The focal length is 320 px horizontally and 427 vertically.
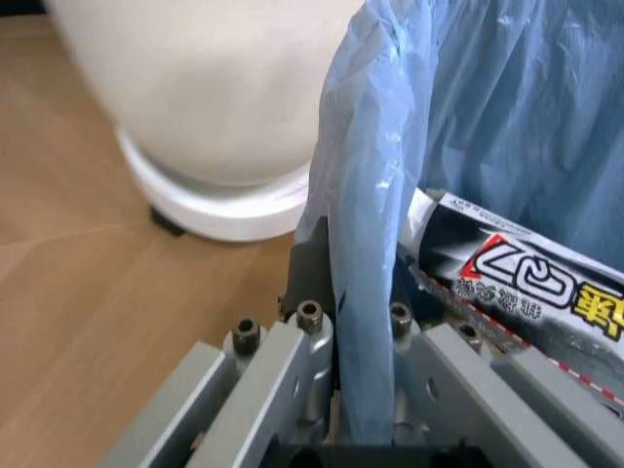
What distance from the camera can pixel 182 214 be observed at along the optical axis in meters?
0.43

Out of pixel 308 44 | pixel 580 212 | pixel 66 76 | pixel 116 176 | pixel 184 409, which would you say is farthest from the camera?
pixel 66 76

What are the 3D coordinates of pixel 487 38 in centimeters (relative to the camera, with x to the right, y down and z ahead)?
(9.2, -7.6, 16.3)

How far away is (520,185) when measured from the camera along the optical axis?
185 millimetres

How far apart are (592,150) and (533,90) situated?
0.04 metres

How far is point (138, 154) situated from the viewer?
432mm

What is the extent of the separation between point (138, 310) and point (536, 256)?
48.3 cm

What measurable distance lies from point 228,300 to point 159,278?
4.36 inches

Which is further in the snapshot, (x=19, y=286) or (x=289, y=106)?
(x=19, y=286)

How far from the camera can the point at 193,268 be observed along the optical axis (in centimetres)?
49.6

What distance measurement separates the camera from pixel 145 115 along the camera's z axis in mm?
309

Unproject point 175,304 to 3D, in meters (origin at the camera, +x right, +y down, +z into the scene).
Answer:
(-0.200, 0.078, 0.472)

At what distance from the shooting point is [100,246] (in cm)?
49.7

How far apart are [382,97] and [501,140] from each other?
0.413 ft

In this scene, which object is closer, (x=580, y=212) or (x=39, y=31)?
(x=580, y=212)

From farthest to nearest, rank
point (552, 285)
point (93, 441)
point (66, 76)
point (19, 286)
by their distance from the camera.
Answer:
1. point (66, 76)
2. point (19, 286)
3. point (93, 441)
4. point (552, 285)

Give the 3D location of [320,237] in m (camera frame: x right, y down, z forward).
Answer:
(0.004, 0.001, 0.119)

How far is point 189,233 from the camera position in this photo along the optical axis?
520 millimetres

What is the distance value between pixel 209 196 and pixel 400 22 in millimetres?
358

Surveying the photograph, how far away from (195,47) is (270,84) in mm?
66

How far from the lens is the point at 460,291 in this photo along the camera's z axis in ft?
0.52

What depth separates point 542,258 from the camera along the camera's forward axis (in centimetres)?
15.4

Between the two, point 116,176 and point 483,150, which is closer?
point 483,150
